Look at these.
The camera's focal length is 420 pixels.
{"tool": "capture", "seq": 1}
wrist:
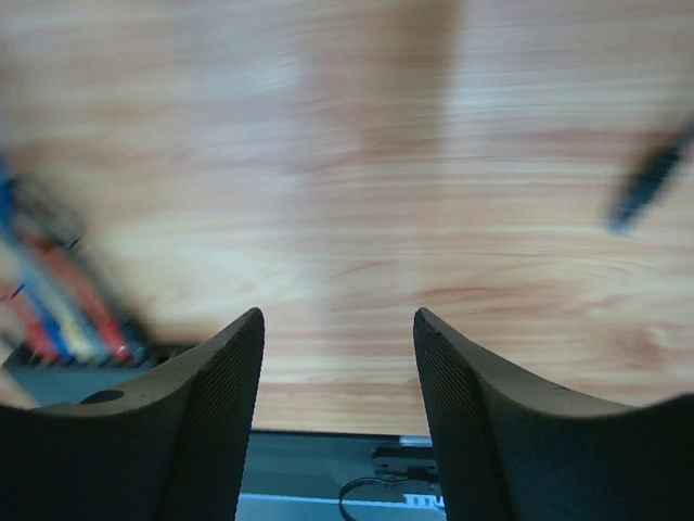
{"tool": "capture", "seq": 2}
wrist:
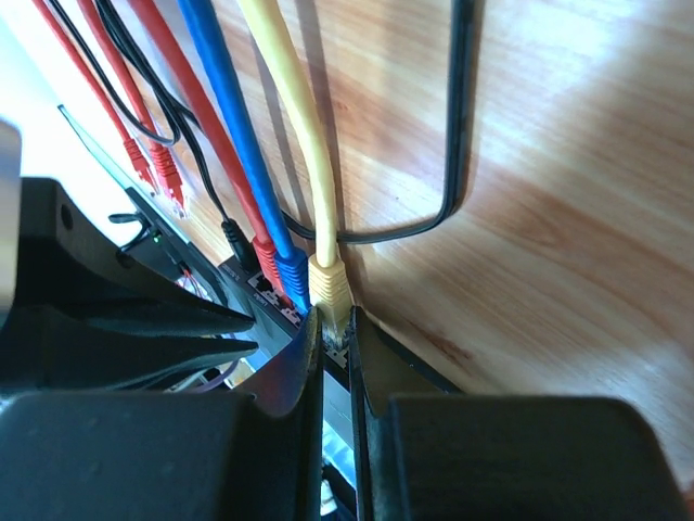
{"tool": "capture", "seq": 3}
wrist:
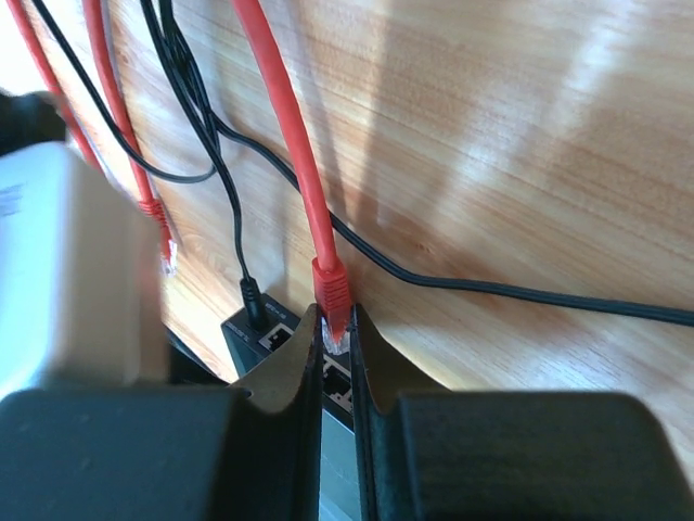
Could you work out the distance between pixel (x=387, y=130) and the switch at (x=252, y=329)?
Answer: 11.2 cm
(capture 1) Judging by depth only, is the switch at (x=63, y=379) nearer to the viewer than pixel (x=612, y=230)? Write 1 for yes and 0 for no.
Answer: 0
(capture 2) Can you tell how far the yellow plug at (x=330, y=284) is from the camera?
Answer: 12.7 cm
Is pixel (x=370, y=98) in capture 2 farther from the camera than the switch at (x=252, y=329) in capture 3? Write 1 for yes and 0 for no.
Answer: 0
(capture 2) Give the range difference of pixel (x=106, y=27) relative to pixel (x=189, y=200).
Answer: -12.5 cm
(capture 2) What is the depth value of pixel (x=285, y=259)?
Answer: 14.1 cm
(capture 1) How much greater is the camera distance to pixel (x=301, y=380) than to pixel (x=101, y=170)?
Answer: 9.7 cm
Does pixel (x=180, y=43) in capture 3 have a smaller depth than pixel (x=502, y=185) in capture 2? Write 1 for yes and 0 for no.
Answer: 0
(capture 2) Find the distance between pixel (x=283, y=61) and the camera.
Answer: 7.9 cm
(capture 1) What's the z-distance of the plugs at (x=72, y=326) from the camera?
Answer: 31.4 cm
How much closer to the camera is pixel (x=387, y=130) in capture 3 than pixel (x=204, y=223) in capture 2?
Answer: 19.6 cm
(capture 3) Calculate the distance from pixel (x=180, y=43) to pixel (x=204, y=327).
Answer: 21.7 cm
